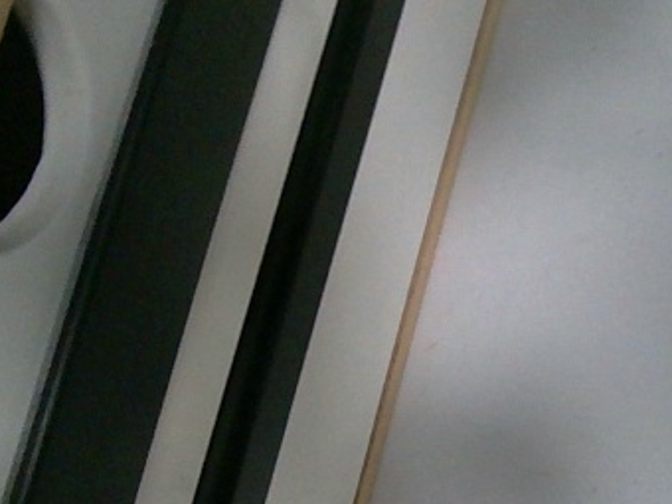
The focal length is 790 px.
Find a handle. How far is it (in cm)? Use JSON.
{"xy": [287, 269], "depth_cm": 15.9}
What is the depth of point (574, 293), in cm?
28.4
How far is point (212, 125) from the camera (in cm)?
14.2
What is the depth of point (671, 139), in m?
0.285
